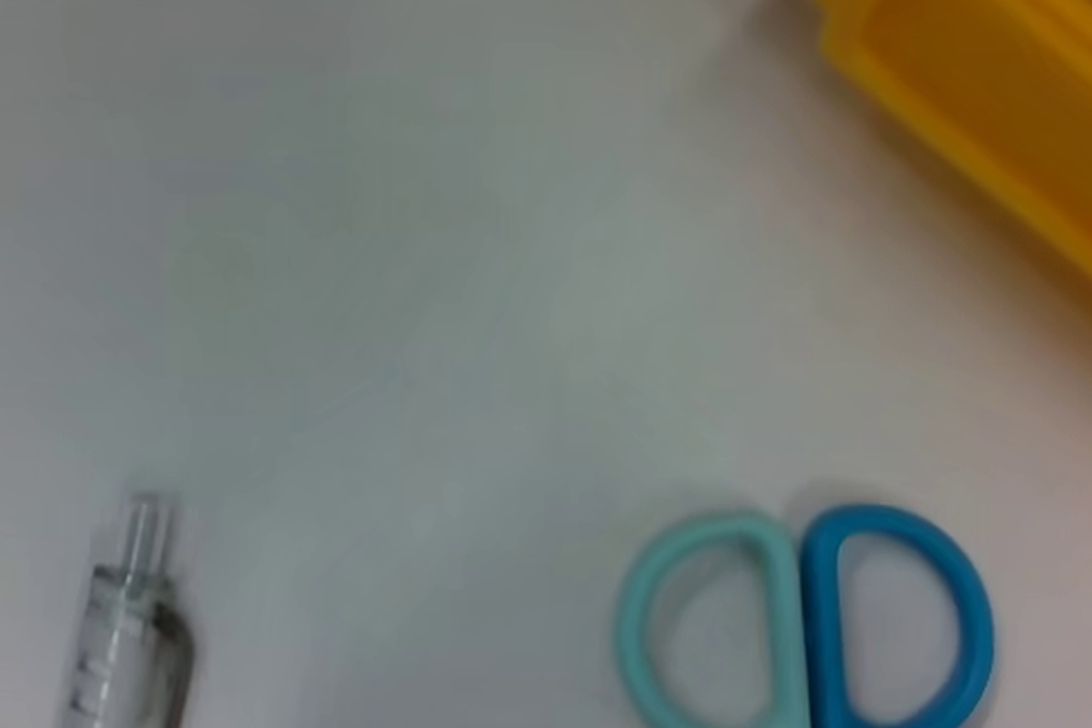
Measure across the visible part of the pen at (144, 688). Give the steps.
True size ≈ 1.6 cm
Edges: (70, 672), (186, 698)
Apparent size = √((186 − 70)² + (698 − 672)²) = 119 px
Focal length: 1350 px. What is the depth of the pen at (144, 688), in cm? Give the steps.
Distance from the camera = focal length × true size ÷ apparent size = 1350 × 1.6 ÷ 119 = 18.2 cm
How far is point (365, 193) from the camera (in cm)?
20.4
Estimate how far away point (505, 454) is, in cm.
19.8
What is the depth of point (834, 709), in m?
0.187
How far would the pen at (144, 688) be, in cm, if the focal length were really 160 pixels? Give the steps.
Distance from the camera = focal length × true size ÷ apparent size = 160 × 1.6 ÷ 119 = 2.2 cm
